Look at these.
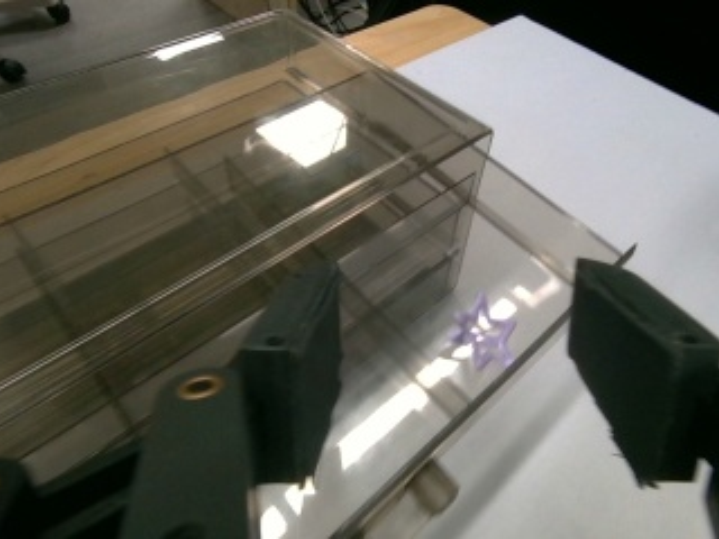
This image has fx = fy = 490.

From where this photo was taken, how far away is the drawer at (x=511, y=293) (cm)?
~25.9 centimetres.
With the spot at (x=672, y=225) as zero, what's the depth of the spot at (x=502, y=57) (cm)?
~12.4 centimetres.
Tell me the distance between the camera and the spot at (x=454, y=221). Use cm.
~20.4 centimetres.
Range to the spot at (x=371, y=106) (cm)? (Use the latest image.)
~20.9 centimetres.
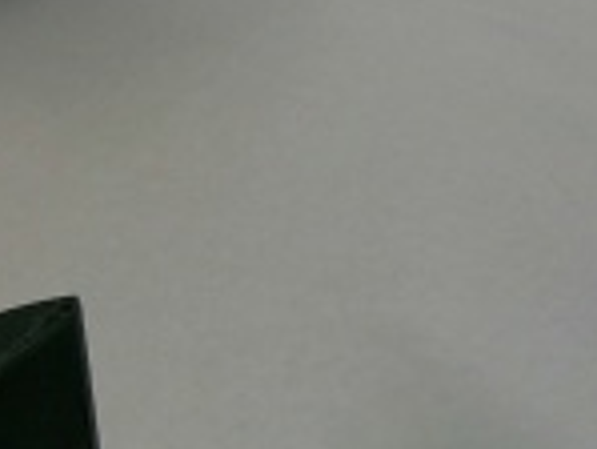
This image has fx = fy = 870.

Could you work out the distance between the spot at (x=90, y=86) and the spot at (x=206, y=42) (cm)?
~3.6 centimetres.
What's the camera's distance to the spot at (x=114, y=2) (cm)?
~29.9 centimetres.
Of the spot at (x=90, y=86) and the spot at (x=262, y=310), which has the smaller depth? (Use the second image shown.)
The spot at (x=262, y=310).
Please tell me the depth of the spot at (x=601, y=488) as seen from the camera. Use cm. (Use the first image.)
~20.0 centimetres.
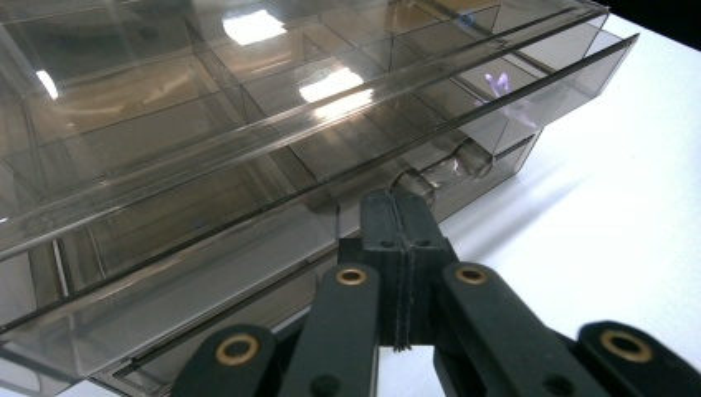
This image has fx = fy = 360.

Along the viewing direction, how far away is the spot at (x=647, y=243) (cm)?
~20.7 centimetres.
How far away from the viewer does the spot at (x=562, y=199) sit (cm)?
~22.5 centimetres.
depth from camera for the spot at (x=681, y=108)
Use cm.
~29.4 centimetres.
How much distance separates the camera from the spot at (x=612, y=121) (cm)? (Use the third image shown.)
~27.8 centimetres.
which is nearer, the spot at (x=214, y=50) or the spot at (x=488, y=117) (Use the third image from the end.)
The spot at (x=214, y=50).
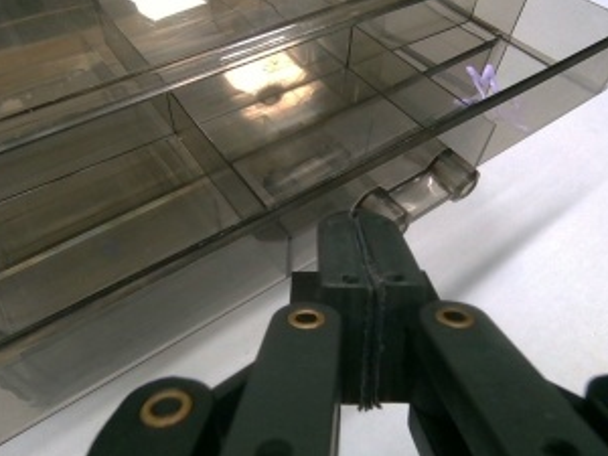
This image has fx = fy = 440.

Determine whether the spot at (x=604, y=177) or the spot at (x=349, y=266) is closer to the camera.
The spot at (x=349, y=266).
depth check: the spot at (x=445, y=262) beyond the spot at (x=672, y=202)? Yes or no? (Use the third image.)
No.
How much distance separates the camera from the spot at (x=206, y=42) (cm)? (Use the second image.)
~26.1 centimetres.
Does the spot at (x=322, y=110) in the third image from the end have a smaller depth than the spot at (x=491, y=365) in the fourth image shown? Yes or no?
No.
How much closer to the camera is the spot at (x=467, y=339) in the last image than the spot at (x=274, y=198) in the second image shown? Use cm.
13.4 centimetres.
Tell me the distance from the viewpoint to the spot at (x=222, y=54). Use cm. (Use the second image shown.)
~25.3 centimetres.
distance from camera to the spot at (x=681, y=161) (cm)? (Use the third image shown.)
~25.3 centimetres.
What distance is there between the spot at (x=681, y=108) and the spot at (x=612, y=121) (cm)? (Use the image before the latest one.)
~7.2 centimetres.
